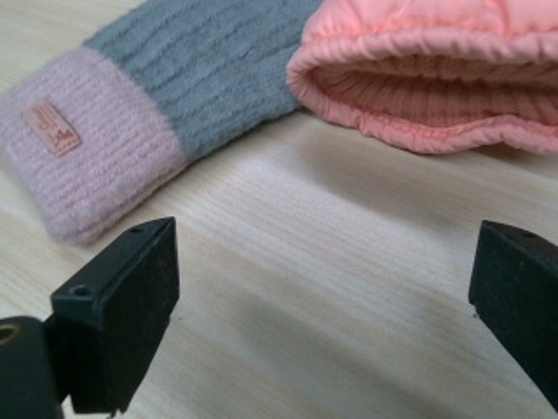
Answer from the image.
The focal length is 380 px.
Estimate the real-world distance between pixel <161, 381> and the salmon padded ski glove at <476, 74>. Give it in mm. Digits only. 130
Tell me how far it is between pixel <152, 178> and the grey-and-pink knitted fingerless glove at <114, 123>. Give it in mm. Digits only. 25
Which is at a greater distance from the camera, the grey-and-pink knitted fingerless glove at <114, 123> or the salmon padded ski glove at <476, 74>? grey-and-pink knitted fingerless glove
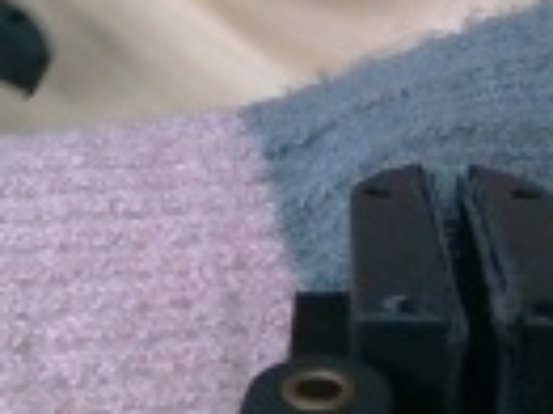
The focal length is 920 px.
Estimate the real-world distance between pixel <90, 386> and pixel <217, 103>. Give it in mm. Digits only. 143
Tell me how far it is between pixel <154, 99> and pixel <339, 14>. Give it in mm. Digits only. 53
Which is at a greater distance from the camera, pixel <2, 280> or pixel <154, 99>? pixel <154, 99>
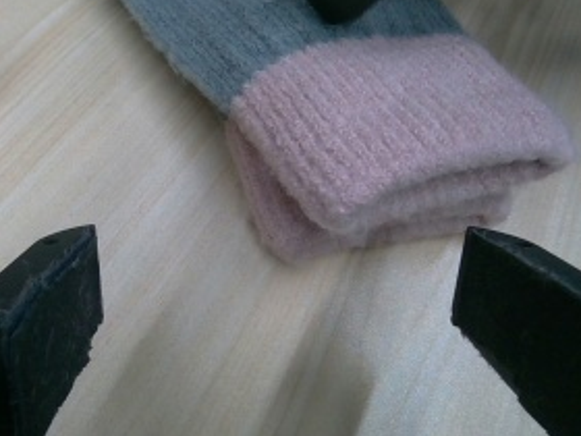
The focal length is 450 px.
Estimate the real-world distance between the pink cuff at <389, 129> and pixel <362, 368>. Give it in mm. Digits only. 65
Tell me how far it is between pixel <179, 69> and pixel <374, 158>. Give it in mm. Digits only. 75
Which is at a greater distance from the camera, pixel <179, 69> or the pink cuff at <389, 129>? pixel <179, 69>
